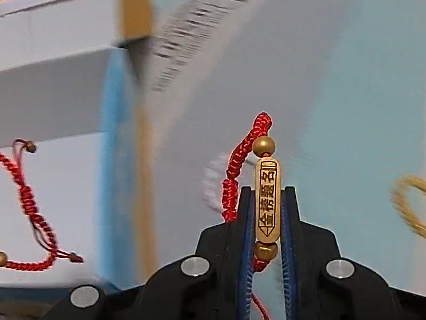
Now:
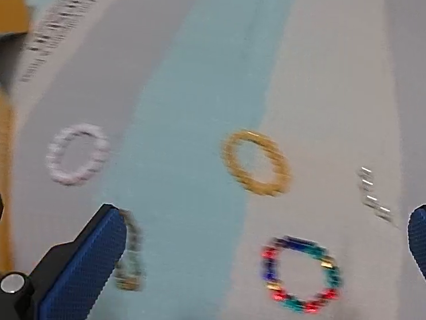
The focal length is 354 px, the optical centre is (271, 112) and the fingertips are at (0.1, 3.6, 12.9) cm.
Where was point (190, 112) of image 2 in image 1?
[357, 152]
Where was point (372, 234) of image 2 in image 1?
out of view
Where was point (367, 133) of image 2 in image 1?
out of view
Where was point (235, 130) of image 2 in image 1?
[403, 175]
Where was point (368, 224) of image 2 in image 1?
out of view
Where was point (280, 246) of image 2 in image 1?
out of view
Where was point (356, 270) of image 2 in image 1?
out of view
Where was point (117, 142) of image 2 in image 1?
[289, 176]
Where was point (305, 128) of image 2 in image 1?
out of view
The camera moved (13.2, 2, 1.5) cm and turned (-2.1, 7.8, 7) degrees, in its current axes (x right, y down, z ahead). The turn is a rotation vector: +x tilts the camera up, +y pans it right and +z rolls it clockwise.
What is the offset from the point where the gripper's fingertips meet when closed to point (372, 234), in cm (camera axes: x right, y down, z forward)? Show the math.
Match in image 1: out of view, so can't triangulate
Depth ≈ 28.8 cm
Right of the camera ≈ 8.8 cm
Down from the camera ≈ 10.7 cm
Offset = (right, down, depth) - fingertips = (8.8, 10.7, 28.8) - (0.1, 3.6, 12.9) = (8.7, 7.1, 15.9) cm
Between the fingers? no
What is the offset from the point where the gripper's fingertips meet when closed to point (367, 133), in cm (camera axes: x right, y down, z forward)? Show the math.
Match in image 1: out of view, so can't triangulate
Depth ≈ 35.7 cm
Right of the camera ≈ 10.0 cm
Down from the camera ≈ 2.2 cm
Offset = (right, down, depth) - fingertips = (10.0, 2.2, 35.7) - (0.1, 3.6, 12.9) = (9.9, -1.4, 22.8) cm
Between the fingers? no
